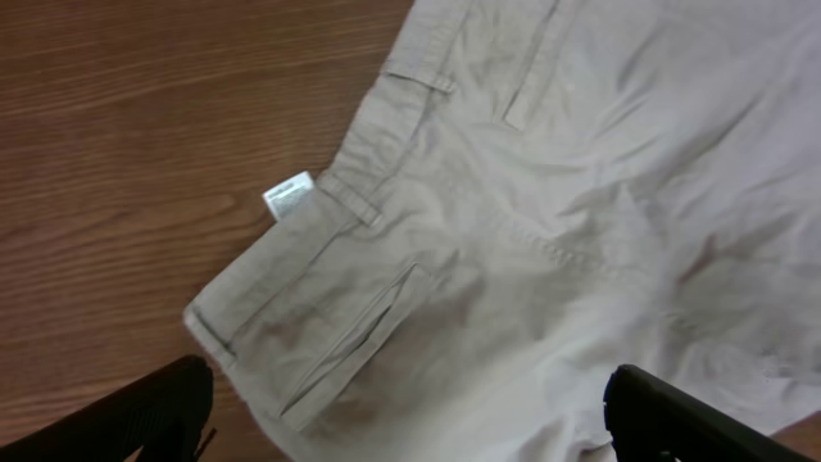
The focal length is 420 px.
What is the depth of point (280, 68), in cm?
31.6
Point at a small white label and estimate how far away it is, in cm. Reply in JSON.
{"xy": [284, 196], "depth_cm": 31.3}
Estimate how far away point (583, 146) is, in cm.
32.4
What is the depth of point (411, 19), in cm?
32.1
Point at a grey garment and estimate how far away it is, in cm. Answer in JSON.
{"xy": [554, 226], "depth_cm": 32.2}
